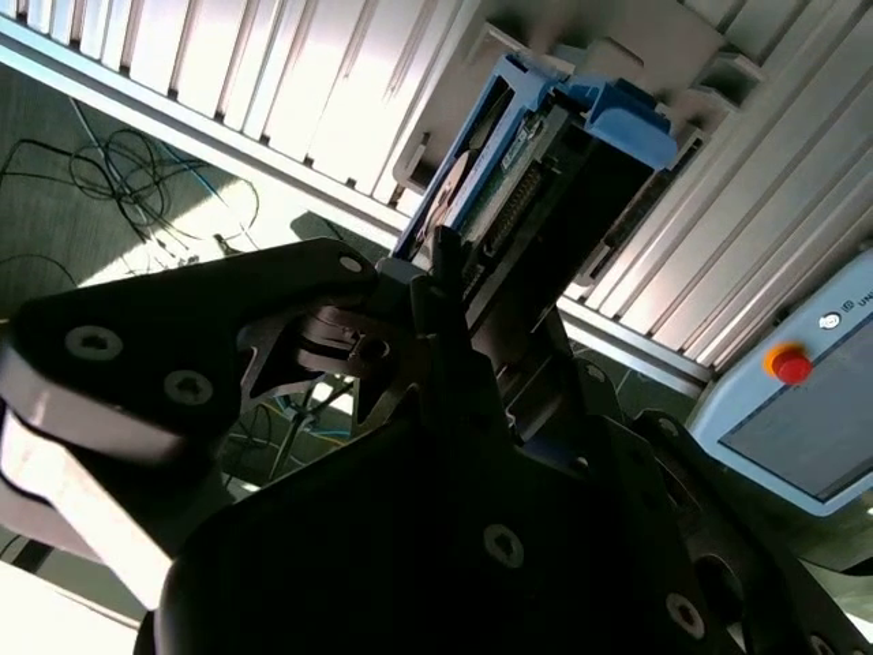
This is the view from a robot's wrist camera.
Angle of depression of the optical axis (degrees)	59 deg
